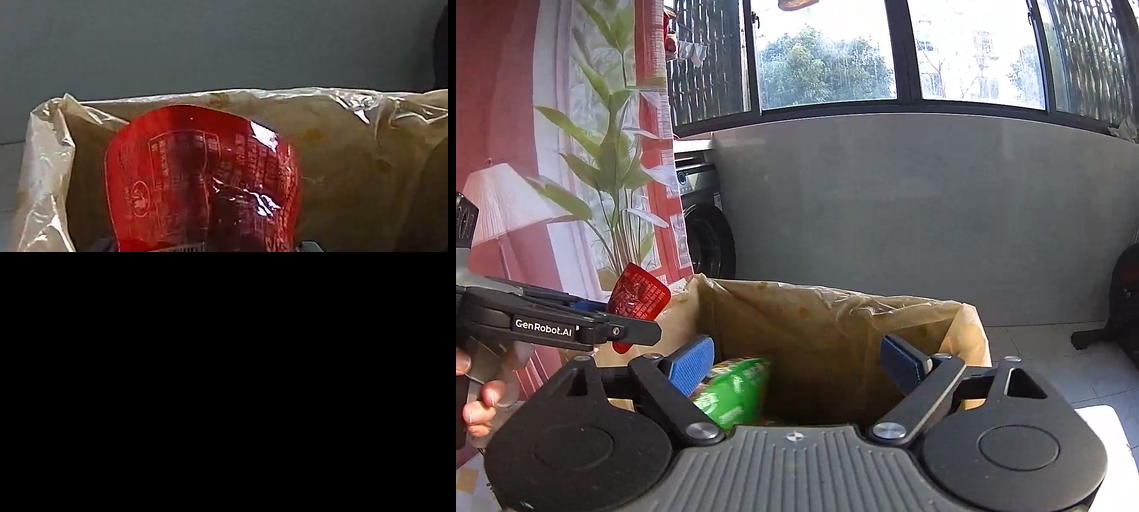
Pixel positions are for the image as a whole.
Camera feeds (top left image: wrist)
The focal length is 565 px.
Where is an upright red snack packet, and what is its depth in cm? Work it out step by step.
Location: (205, 236)
Edge pixels: (114, 238), (295, 235)
Span in the image = sqrt((295 - 114)^2 + (238 - 235)^2) = 181 px
Actual span: about 4.5 cm
Distance from the camera = focal length * actual span / span in the image = 565 * 4.5 / 181 = 14.0 cm
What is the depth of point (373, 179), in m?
0.310
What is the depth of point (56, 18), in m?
1.325
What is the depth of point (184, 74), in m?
1.562
